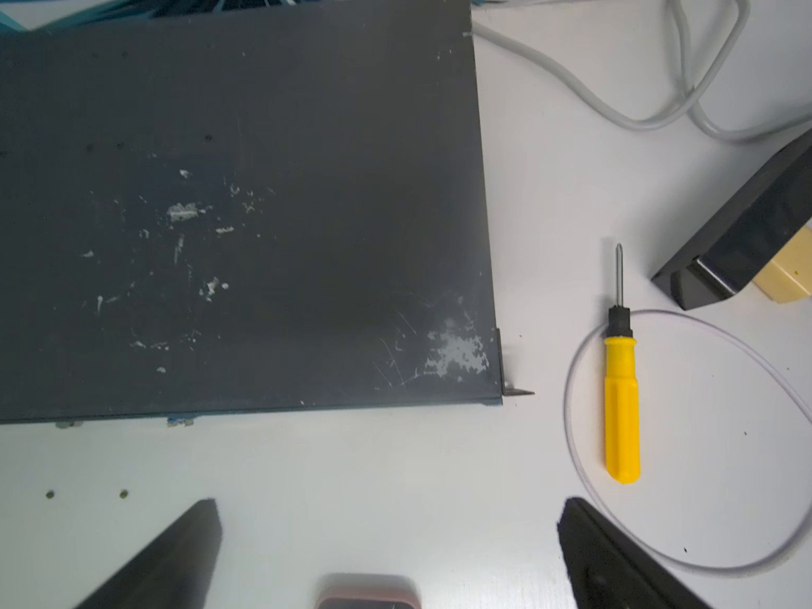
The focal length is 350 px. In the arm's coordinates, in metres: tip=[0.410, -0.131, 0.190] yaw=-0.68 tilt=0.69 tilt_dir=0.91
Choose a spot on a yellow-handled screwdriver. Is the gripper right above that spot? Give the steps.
Yellow-handled screwdriver: at (621, 365)
Spot straight below the gripper: (392, 439)
Offset right in the picture ~ 0.160 m
Offset up in the picture ~ 0.048 m
Picture right, in the arm's axes = (cos(yaw), sin(yaw)) = (cos(-0.68), sin(-0.68)) = (0.778, -0.629)
Picture up, in the arm's axes = (-sin(yaw), cos(yaw)) = (0.629, 0.778)
Move = offset right * picture right + offset up * picture up = 0.160 * (0.778, -0.629) + 0.048 * (0.629, 0.778) = (0.155, -0.063) m
Target = tip + move = (0.410, -0.131) + (0.155, -0.063) = (0.565, -0.194) m
Length of the move = sqrt(0.155**2 + (-0.063)**2) = 0.167 m
Lined up (within 0.02 m)? 0.167 >= 0.02, so no
